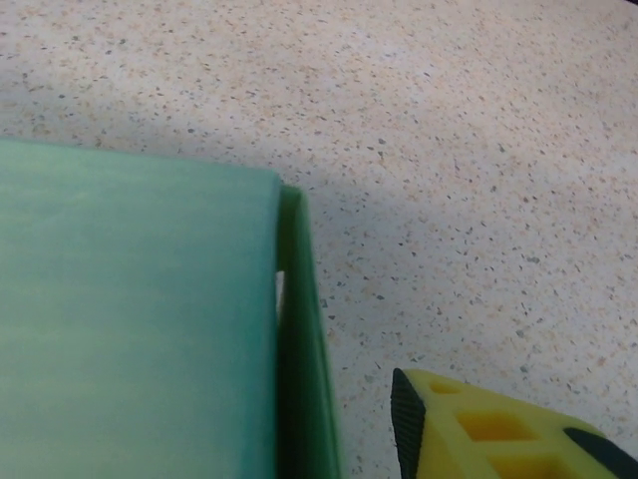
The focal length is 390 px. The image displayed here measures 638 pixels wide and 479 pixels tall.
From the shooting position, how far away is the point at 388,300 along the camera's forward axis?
194 millimetres

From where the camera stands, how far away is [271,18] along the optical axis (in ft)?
0.864

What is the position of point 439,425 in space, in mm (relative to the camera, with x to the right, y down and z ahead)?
(19, 30, 63)

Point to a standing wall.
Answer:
[304, 359]

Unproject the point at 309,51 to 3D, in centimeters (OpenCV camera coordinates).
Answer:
(-0.7, -12.6, 25.5)

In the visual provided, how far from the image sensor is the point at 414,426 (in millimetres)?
75

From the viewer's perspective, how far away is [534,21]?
0.302 meters

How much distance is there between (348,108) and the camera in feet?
0.788

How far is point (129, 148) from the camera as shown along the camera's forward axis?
20.8 cm

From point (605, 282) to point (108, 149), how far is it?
0.281 m

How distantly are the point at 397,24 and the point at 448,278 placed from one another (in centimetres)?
19.1

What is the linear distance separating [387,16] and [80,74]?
0.678ft

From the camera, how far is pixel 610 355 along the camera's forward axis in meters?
0.198

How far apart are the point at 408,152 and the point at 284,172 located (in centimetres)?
7.5

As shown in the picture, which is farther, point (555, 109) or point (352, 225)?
point (555, 109)

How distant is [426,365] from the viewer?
7.21 inches

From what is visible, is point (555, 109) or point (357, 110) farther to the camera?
point (555, 109)
